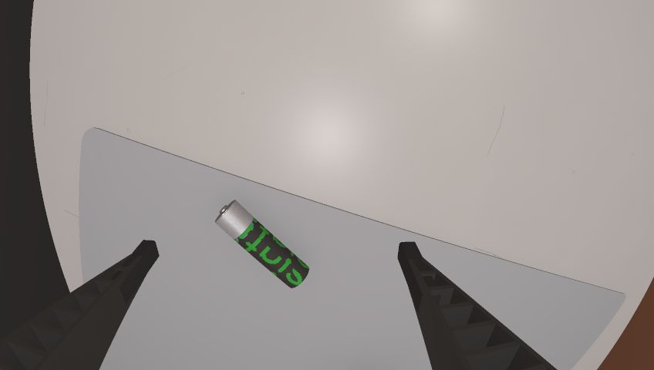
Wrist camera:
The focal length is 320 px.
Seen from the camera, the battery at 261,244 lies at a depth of 14.3 cm.
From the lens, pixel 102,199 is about 14.8 cm away.
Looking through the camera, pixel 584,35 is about 12.4 cm away.
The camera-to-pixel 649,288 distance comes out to 31.8 cm.
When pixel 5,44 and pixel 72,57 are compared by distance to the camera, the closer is pixel 72,57.
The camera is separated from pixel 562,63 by 13.0 cm.
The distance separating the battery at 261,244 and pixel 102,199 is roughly 9.6 cm.
